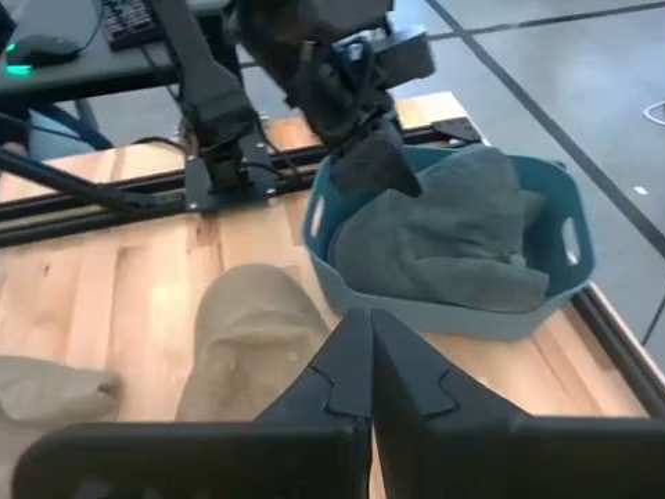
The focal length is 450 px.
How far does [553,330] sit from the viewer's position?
49.4 cm

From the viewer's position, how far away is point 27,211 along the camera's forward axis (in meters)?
0.621

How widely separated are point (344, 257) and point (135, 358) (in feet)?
0.836

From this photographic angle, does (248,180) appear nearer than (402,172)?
No

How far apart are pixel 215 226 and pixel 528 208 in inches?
15.54

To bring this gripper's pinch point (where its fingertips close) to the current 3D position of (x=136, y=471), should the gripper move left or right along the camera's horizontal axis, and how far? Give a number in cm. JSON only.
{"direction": "left", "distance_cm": 2.5}

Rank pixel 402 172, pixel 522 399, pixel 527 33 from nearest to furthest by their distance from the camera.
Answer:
pixel 402 172, pixel 522 399, pixel 527 33

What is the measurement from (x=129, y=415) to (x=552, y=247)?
0.474 meters

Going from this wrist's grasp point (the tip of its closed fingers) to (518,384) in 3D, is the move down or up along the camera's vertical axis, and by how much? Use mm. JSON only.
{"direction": "down", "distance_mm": 118}

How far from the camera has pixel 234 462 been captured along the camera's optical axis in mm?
35

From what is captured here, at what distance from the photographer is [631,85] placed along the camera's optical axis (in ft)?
7.736

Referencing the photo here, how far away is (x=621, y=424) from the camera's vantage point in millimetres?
35

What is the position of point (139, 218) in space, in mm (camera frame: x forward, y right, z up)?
(620, -269, 43)

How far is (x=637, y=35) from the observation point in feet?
8.880

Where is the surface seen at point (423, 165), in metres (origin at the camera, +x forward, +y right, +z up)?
(0.512, 0.103, 0.095)

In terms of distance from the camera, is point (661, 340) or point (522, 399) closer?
point (522, 399)

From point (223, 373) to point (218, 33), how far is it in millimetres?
587

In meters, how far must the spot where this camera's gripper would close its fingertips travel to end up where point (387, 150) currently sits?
0.223

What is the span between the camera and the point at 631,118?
2172 millimetres

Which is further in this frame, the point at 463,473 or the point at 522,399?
the point at 522,399

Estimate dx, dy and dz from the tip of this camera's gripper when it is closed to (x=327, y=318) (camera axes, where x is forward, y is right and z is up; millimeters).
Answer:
(403, -15, -59)

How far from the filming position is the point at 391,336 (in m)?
0.088

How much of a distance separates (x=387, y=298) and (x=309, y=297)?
11.6cm

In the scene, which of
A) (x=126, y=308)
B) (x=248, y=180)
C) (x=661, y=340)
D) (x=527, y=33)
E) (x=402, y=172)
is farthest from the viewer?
(x=527, y=33)

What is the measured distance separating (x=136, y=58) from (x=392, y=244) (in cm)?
64.0

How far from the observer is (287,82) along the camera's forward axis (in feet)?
1.135

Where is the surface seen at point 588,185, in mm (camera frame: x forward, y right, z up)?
(1886, 1072, 270)
